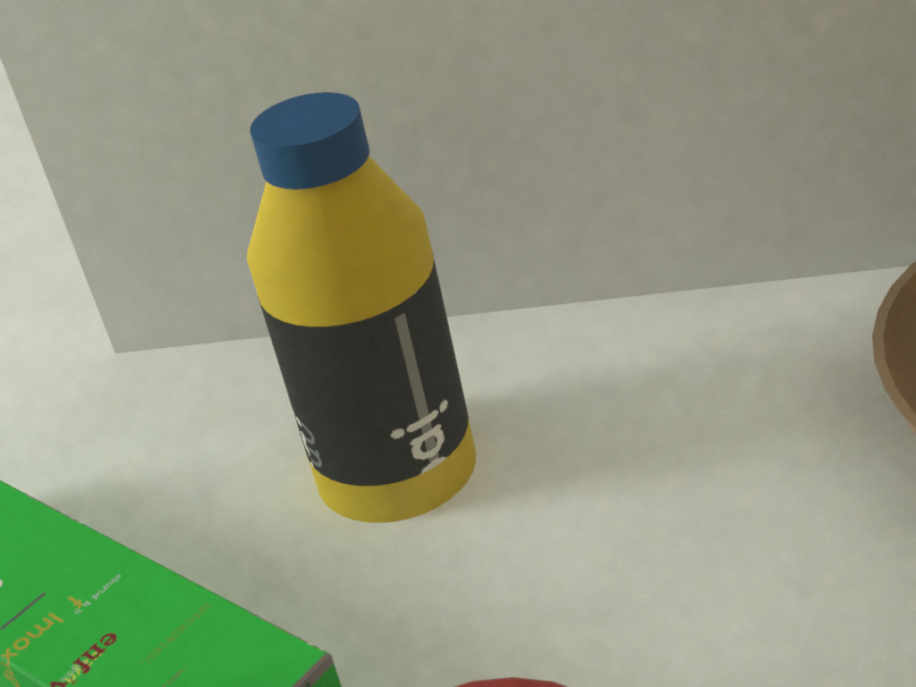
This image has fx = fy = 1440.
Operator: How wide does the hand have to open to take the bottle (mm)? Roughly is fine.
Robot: Best guess: 50 millimeters.
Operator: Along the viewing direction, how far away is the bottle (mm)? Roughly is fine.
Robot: Approximately 392 millimeters.
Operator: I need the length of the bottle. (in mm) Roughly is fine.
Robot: Roughly 129 millimeters at its longest.
